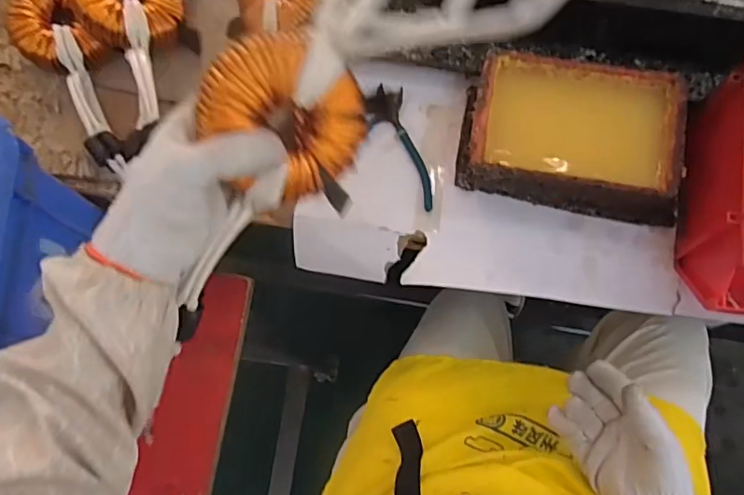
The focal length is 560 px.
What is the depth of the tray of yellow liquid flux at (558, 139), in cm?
56.6
